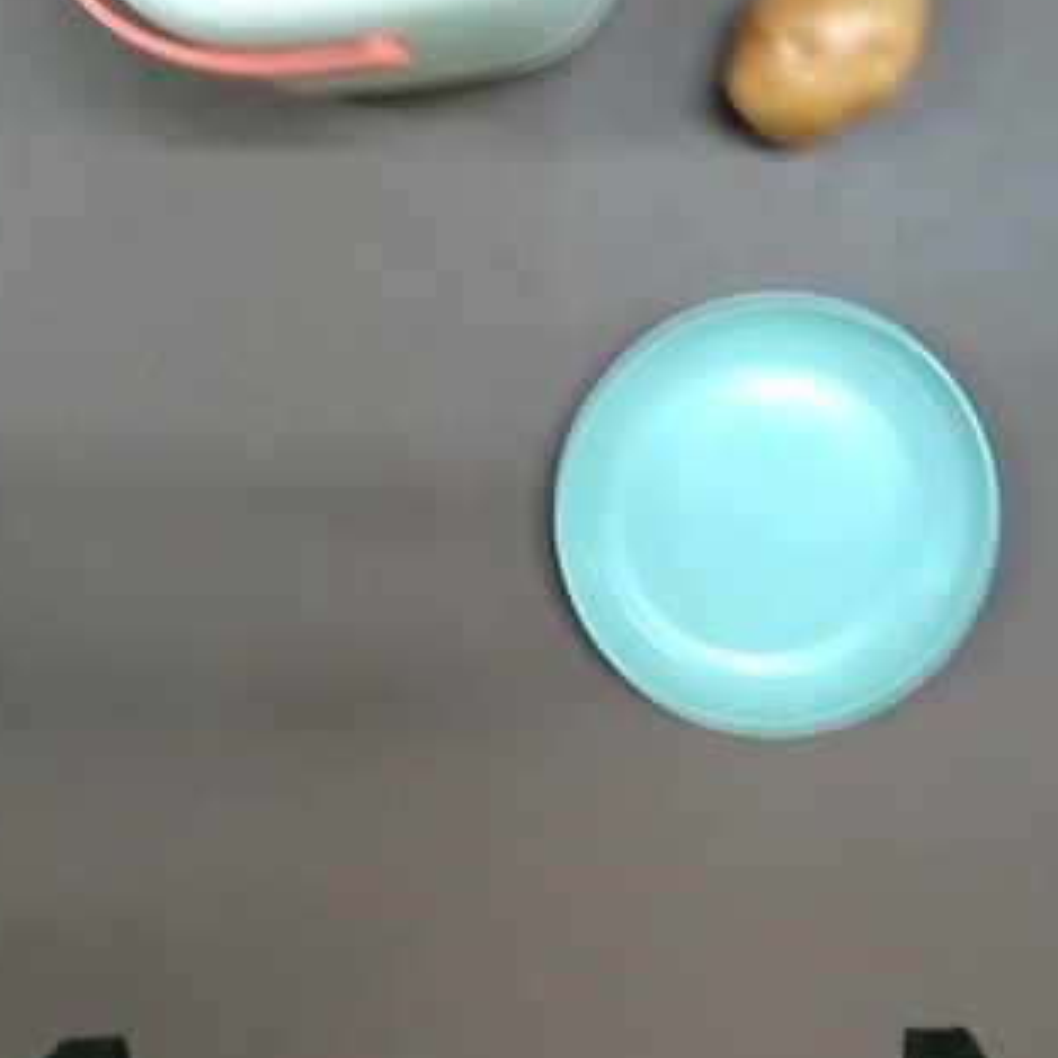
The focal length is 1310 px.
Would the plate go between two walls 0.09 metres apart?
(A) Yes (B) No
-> B
